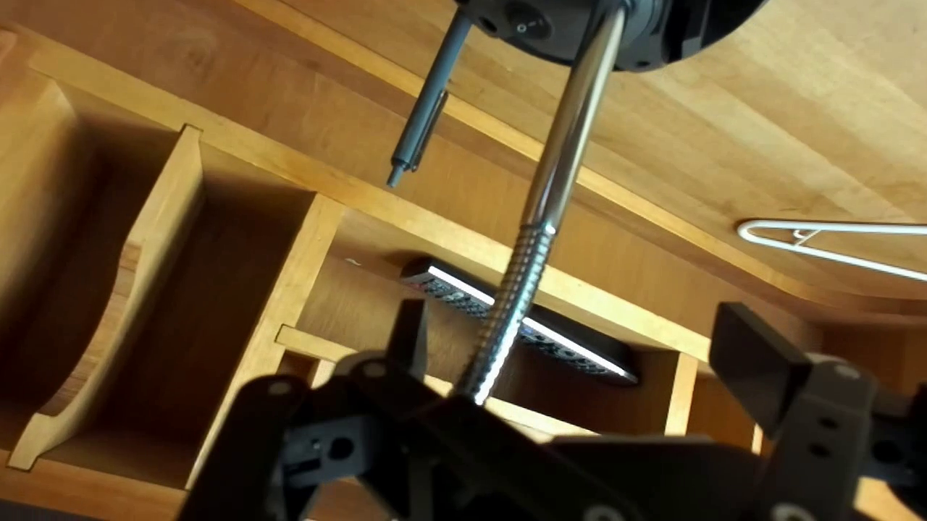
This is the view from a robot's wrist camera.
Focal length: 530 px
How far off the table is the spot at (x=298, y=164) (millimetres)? 152 millimetres
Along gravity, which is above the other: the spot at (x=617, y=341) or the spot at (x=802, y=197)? the spot at (x=617, y=341)
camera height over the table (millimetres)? 259 millimetres
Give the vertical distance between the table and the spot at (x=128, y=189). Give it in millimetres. 172 millimetres
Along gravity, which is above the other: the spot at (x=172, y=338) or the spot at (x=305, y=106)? the spot at (x=172, y=338)
